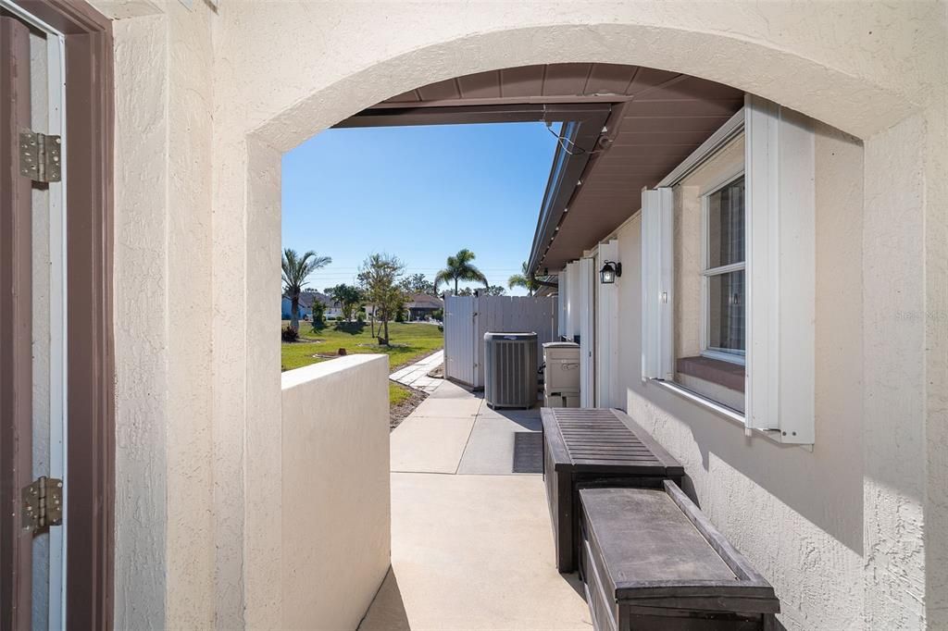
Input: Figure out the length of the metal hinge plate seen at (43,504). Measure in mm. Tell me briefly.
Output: around 110 mm
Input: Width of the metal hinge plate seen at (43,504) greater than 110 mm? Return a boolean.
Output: false
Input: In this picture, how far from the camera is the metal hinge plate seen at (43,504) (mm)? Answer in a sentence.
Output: It's roughly 1040 mm from the lens.
